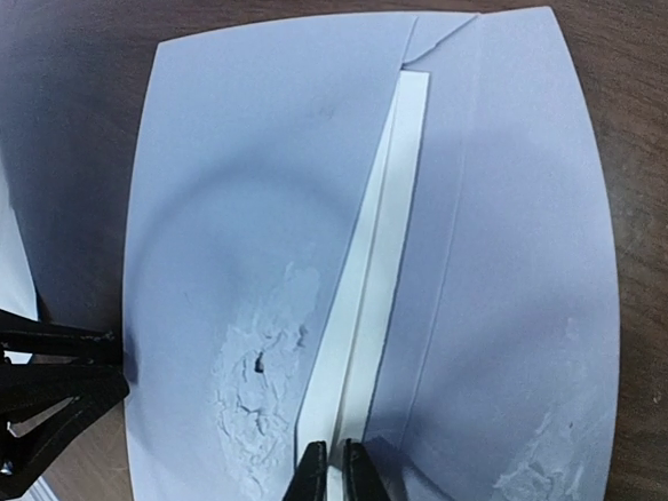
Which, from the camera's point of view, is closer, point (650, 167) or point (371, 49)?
point (650, 167)

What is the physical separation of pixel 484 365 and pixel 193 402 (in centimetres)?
9.5

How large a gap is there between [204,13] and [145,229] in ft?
0.262

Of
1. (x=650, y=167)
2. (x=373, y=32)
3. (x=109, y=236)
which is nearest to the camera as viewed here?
(x=650, y=167)

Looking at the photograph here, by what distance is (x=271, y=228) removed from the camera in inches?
4.04

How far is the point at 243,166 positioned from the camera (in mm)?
106

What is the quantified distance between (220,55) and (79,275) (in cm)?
11.8

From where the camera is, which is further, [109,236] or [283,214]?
[109,236]

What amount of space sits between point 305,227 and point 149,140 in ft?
0.244

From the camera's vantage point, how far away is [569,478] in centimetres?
6.9

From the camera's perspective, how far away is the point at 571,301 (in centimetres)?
7.1

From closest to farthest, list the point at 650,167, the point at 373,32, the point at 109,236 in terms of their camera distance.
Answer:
the point at 650,167, the point at 373,32, the point at 109,236

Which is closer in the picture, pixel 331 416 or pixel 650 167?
pixel 650 167

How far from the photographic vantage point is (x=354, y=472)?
73mm

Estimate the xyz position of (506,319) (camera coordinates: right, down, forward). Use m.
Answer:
(0.037, 0.015, 0.077)

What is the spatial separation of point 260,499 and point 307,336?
2.50 inches

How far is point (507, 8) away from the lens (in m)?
0.073

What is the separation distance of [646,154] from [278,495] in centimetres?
13.5

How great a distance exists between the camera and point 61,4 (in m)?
0.174

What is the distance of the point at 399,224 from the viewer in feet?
0.286

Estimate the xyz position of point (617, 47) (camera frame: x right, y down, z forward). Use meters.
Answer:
(0.063, -0.045, 0.062)

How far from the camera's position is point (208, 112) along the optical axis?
4.42 inches

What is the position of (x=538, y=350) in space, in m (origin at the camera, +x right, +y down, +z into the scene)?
(0.044, 0.021, 0.074)
